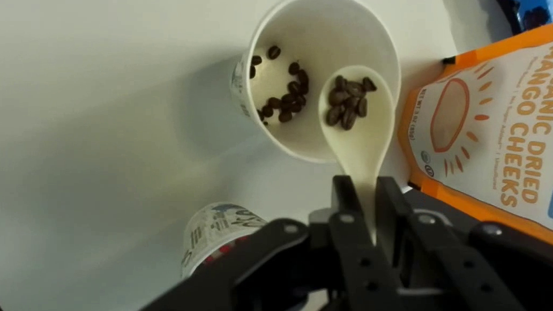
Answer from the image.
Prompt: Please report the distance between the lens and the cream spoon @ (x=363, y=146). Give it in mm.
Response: 177 mm

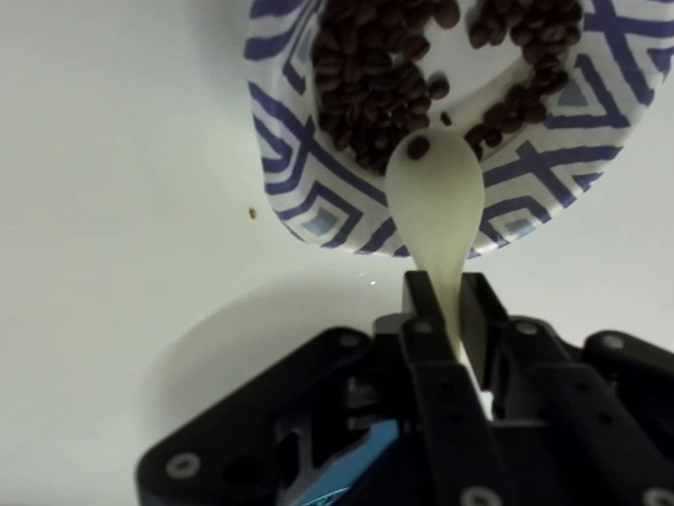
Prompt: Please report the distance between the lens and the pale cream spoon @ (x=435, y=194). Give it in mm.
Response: 174 mm

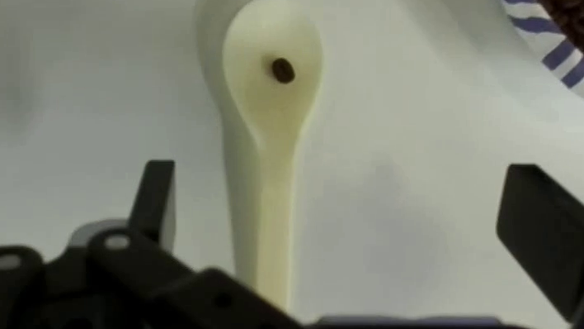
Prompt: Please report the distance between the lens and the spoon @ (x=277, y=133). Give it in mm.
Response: 212 mm

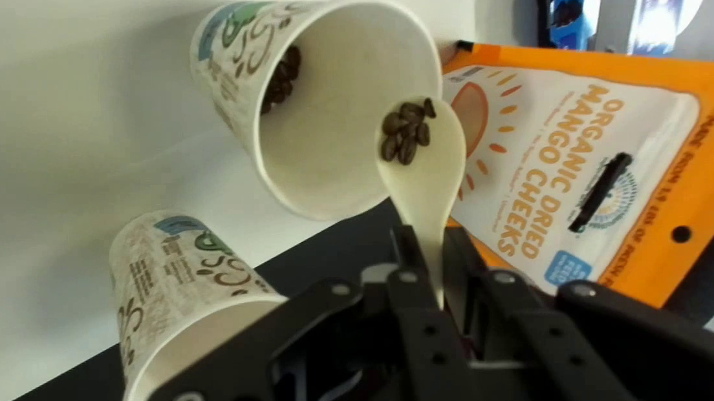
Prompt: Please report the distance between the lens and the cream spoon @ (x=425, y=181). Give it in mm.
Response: 180 mm

